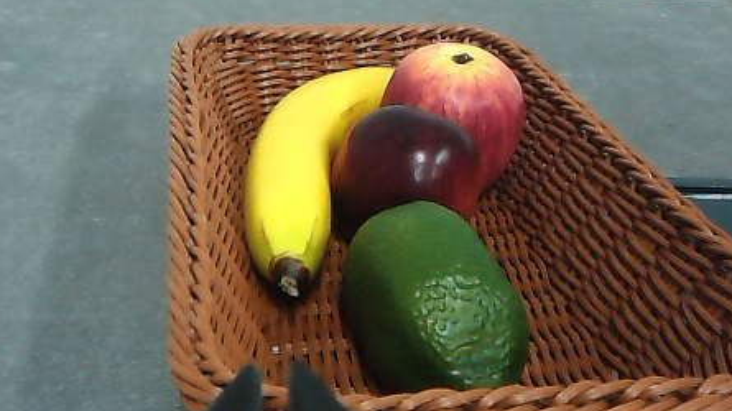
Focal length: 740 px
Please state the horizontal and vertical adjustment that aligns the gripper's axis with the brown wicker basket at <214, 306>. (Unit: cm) 2.0 centimetres left; 3.9 centimetres down
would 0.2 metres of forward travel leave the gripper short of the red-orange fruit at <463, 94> Yes
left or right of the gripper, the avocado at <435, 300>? Right
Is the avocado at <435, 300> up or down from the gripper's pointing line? Down
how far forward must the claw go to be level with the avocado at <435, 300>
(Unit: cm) 10.9 centimetres
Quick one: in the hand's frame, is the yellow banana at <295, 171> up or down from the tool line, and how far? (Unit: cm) 2.7 centimetres down
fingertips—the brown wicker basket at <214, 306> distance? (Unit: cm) 11.0 centimetres
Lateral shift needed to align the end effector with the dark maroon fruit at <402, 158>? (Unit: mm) 51 millimetres right
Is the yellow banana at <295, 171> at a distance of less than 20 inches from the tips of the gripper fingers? Yes
